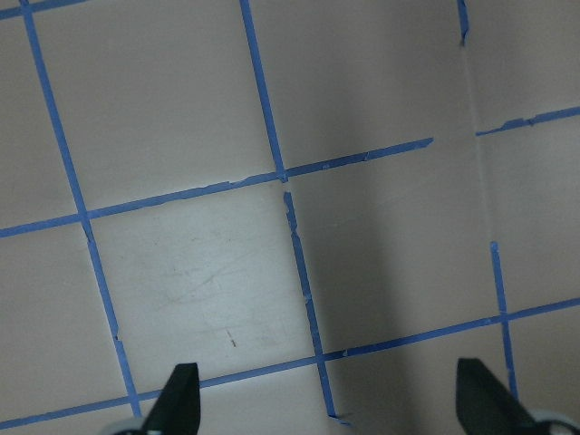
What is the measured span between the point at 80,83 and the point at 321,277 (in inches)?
14.39

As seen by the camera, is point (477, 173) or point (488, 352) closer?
point (477, 173)

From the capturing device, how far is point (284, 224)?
517 mm

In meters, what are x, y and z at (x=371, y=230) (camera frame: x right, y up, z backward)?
(0.098, -0.014, -0.524)

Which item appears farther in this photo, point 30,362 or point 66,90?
point 30,362

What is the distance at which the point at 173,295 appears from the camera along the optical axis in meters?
0.523

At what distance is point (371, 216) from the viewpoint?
0.521 metres

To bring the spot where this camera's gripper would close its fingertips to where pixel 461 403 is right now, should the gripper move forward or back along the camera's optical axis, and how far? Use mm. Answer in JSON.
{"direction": "back", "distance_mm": 19}

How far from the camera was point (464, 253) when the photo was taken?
53.3 centimetres

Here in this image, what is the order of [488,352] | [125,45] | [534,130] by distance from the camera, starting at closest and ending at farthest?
[125,45] < [534,130] < [488,352]

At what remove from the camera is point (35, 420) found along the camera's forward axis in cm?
53.7

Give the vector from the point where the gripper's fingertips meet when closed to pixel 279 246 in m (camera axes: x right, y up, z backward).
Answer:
(-0.028, 0.023, -0.361)

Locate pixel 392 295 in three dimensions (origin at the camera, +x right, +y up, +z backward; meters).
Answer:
(0.128, -0.098, -0.537)

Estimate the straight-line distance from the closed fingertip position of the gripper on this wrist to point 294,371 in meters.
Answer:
0.408

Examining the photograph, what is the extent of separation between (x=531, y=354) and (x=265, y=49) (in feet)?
1.700

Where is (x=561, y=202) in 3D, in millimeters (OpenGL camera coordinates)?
(340, 21, -530)

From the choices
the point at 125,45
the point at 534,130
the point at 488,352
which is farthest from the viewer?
the point at 488,352

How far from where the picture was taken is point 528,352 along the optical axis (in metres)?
0.556

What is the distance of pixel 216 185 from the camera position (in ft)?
1.663

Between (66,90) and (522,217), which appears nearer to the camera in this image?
(66,90)

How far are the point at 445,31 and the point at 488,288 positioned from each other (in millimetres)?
323

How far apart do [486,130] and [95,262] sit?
0.503 metres

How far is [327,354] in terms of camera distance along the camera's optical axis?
0.543 metres

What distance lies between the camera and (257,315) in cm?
53.2

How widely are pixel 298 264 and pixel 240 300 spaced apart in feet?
0.282

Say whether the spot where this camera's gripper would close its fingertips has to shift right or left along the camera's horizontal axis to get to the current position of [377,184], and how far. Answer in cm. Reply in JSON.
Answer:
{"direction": "right", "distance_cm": 9.2}

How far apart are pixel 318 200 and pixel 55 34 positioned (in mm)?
356
